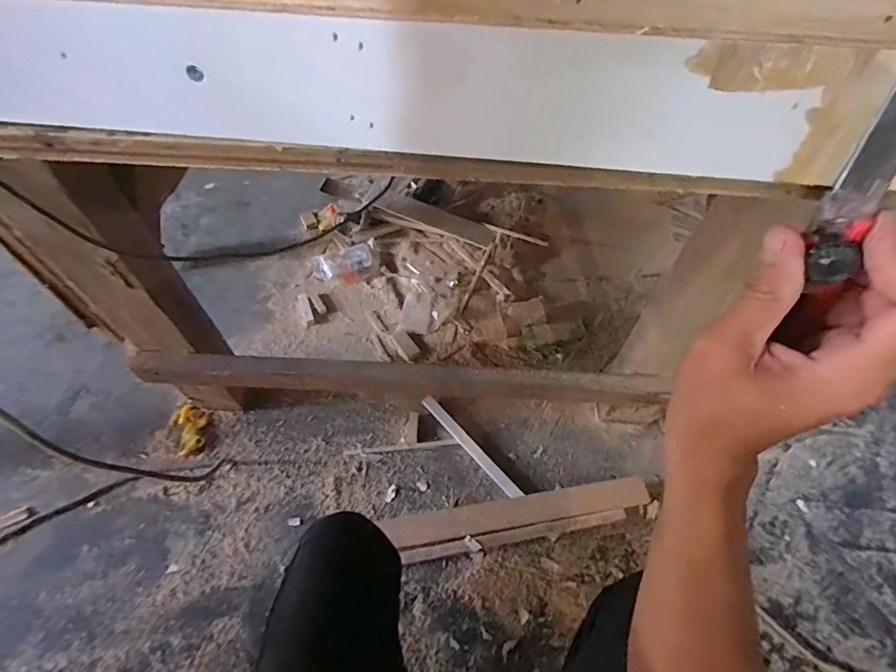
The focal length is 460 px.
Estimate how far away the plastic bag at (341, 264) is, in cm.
125.8
